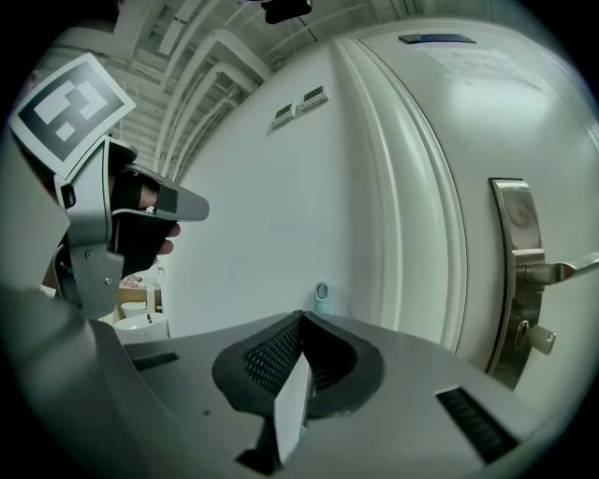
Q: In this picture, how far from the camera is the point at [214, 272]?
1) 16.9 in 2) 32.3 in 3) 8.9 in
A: 1
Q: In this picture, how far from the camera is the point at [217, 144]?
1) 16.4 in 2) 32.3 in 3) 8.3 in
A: 2
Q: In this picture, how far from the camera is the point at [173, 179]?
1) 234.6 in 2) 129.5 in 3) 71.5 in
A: 3
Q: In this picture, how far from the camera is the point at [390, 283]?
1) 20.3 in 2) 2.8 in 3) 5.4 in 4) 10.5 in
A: 3
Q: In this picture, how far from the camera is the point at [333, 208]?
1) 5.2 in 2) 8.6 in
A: 2
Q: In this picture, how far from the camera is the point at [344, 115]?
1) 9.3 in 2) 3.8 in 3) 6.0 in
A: 1
